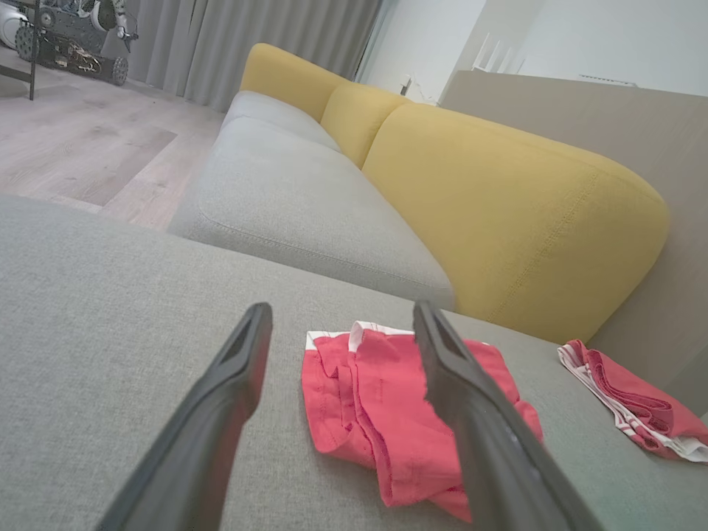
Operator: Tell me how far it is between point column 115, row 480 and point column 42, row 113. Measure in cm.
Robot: around 202.2 cm
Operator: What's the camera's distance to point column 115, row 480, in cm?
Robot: around 16.5 cm
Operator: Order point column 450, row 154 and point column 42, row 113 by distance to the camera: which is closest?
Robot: point column 450, row 154
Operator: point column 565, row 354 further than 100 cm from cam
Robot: no
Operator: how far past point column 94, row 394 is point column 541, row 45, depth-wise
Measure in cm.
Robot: around 146.2 cm
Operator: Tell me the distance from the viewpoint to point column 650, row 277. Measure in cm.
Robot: around 76.8 cm
